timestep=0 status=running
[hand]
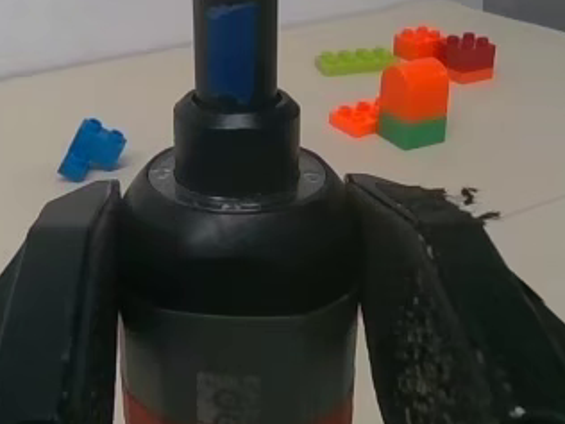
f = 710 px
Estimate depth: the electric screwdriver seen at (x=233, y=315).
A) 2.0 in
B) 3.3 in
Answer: B) 3.3 in
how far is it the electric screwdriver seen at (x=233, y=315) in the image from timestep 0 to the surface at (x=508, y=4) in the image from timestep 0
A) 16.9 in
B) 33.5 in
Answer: B) 33.5 in
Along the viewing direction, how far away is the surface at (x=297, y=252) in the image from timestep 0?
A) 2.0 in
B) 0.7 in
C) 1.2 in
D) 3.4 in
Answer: D) 3.4 in
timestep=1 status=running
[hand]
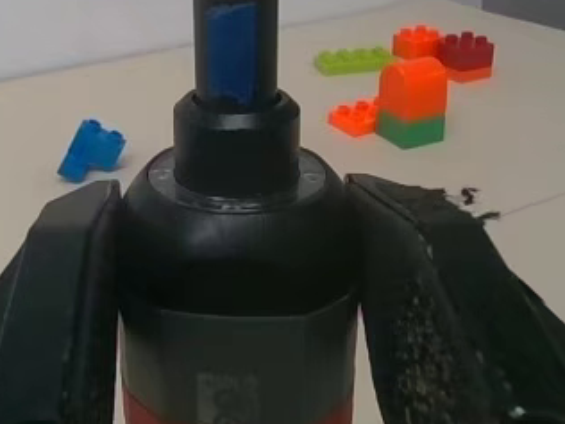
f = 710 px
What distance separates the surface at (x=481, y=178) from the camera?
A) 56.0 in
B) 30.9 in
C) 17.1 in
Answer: C) 17.1 in
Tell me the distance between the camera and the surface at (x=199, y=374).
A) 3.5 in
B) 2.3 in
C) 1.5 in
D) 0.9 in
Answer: A) 3.5 in
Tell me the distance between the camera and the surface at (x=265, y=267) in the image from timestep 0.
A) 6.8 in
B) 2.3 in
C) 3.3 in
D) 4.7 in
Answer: C) 3.3 in
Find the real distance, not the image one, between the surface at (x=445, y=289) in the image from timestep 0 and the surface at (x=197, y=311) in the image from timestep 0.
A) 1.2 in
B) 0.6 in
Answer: A) 1.2 in
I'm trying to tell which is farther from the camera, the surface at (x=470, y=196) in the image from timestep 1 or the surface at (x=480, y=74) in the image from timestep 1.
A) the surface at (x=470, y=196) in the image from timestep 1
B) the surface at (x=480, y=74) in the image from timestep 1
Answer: B) the surface at (x=480, y=74) in the image from timestep 1
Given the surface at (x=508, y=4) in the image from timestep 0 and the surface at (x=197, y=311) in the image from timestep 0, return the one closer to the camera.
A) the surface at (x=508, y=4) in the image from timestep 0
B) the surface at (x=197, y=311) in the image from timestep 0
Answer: B) the surface at (x=197, y=311) in the image from timestep 0
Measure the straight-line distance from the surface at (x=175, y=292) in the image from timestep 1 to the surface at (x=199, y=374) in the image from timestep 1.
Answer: 0.4 in
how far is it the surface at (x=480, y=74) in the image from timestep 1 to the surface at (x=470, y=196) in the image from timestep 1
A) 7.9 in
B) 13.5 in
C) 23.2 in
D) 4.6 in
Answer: A) 7.9 in
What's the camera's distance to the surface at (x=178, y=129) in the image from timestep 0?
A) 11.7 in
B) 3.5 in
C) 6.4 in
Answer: B) 3.5 in
